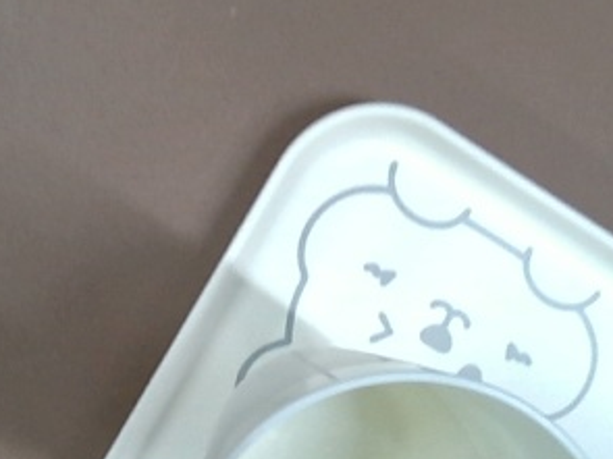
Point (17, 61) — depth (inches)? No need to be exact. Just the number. 9
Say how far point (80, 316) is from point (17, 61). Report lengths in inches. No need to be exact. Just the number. 3
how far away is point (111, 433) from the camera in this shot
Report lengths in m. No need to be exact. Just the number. 0.23
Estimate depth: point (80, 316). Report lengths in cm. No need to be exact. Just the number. 22
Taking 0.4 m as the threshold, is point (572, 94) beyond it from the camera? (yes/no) no
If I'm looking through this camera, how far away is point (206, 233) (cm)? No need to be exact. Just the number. 23
